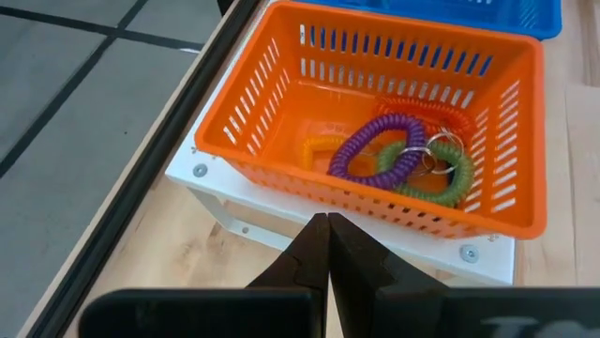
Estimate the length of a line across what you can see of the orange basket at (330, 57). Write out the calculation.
Physical size ≈ 15.5 cm
Edge pixels: (217, 96), (543, 146)
Size in pixels = √((543 - 217)² + (146 - 96)²) = 330 px
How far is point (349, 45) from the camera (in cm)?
19.2
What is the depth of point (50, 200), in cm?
131.2
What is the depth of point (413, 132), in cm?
17.9
